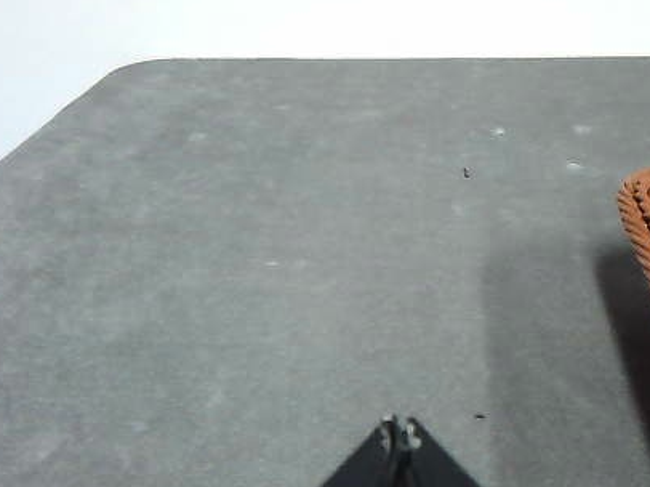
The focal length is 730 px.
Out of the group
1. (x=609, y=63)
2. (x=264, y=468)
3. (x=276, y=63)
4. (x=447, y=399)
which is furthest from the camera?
(x=276, y=63)

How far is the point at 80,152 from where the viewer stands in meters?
0.568

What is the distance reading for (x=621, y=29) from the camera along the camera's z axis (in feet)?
2.308

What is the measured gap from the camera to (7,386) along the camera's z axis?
1.101ft

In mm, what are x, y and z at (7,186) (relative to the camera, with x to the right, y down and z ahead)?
(-212, -37, 521)

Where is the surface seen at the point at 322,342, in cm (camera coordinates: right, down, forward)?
(-0.1, 4.7, 34.8)

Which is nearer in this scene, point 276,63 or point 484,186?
point 484,186

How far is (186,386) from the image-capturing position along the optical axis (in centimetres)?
32.7

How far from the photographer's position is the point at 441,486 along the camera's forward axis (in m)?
0.099

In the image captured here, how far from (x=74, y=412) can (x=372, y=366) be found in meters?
0.128

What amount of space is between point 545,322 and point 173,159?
1.024 feet

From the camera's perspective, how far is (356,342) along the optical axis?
0.346m

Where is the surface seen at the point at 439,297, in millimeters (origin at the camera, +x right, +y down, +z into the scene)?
(59, 28, 374)

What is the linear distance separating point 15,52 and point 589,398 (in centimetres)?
68.0

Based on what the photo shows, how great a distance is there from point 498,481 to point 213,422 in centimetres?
12.0

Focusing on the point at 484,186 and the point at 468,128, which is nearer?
the point at 484,186

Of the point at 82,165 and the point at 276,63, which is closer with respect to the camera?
the point at 82,165

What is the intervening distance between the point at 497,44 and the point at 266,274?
0.435 metres

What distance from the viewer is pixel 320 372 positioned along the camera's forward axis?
328 millimetres

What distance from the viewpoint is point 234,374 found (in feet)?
1.090

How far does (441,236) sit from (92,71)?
1.600 ft

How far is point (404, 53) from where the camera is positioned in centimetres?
73.7

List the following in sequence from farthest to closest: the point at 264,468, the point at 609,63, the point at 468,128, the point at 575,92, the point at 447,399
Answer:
the point at 609,63, the point at 575,92, the point at 468,128, the point at 447,399, the point at 264,468
